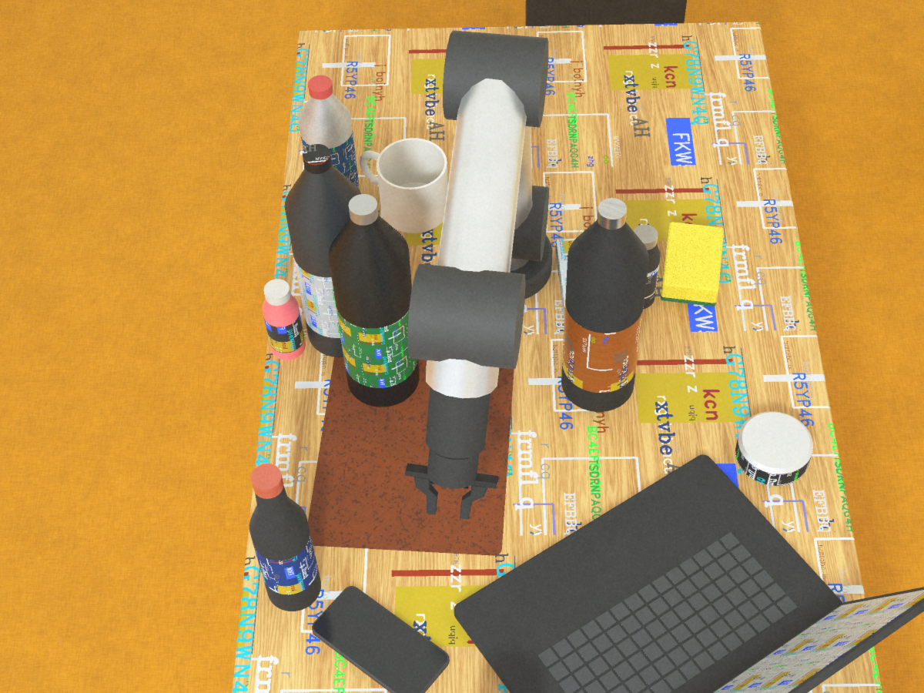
[INFO] depth to the phone at (379, 643) (centimetres): 155
[INFO] depth to the sponge at (692, 264) (centimetres): 182
[INFO] depth to the bottle at (604, 311) (centimetres): 157
[INFO] depth to the spot at (706, 614) (centimetres): 155
[INFO] depth to the spot at (53, 2) (centimetres): 323
[INFO] depth to the spot at (807, 644) (centimetres): 145
